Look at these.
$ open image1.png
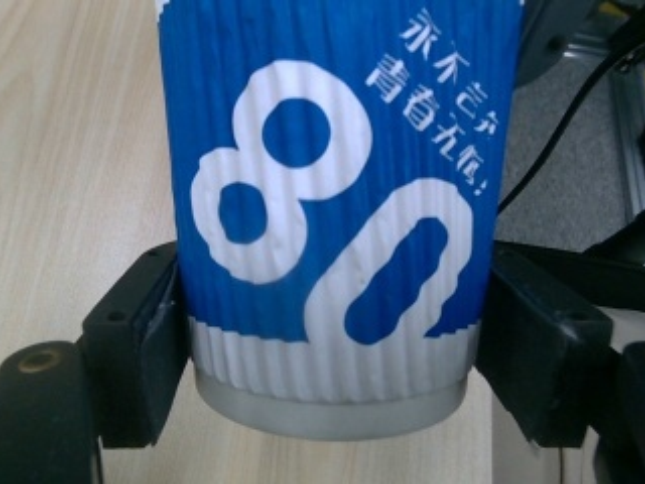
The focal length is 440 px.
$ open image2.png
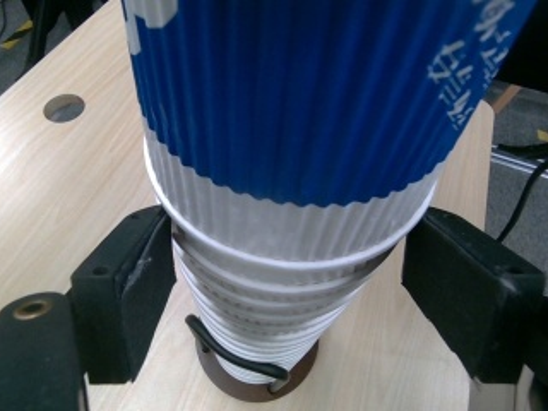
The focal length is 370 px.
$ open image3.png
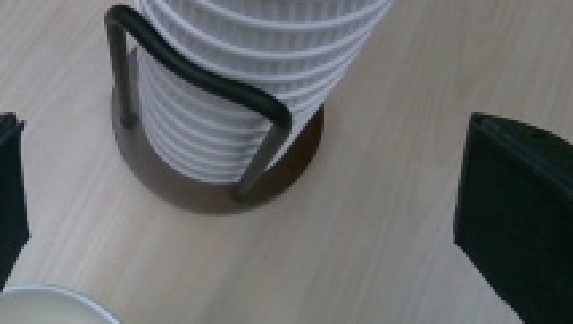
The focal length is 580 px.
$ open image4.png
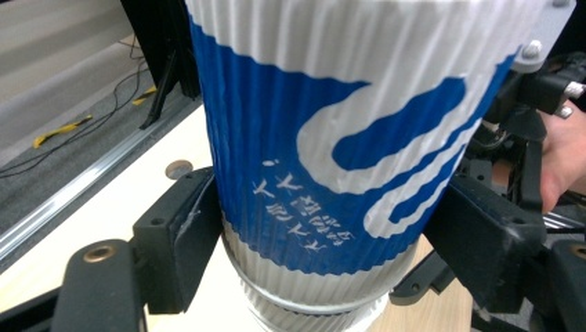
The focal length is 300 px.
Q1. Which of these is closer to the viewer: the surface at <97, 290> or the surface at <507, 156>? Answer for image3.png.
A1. I'd say the surface at <507, 156>.

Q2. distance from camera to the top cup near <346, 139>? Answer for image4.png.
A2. Close to 4.9 centimeters.

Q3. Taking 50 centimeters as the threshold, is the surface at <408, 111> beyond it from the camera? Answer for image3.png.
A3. nope

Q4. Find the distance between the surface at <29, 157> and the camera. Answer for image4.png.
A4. Somewhere near 137.5 centimeters.

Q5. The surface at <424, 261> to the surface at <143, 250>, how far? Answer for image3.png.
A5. About 13.9 centimeters.

